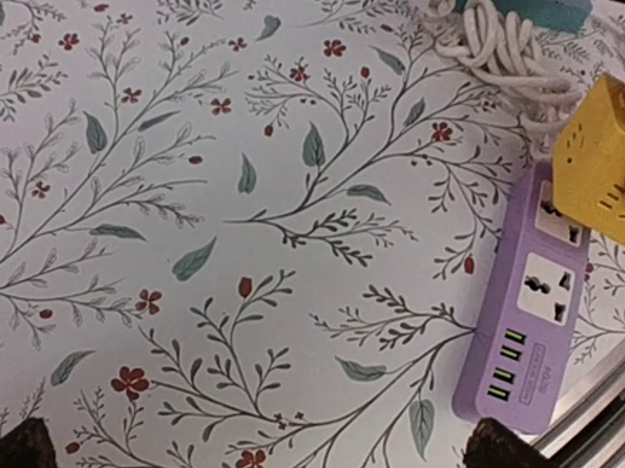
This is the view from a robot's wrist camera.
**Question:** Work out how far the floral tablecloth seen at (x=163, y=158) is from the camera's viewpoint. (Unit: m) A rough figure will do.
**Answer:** ~0.29 m

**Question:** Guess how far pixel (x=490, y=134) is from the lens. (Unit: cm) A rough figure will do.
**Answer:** ~32 cm

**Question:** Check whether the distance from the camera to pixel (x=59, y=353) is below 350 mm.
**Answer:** yes

